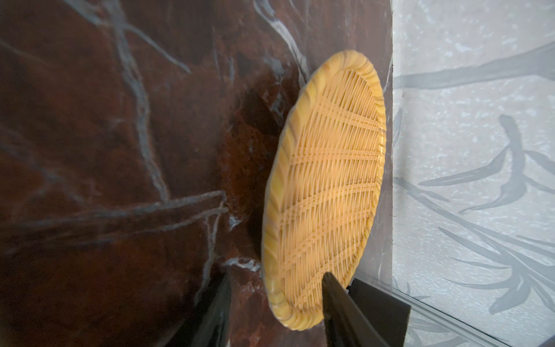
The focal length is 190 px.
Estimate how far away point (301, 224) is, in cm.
12.3
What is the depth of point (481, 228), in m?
0.39
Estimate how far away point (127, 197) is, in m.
0.06
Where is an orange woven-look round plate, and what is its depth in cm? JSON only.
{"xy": [324, 181], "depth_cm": 14.5}
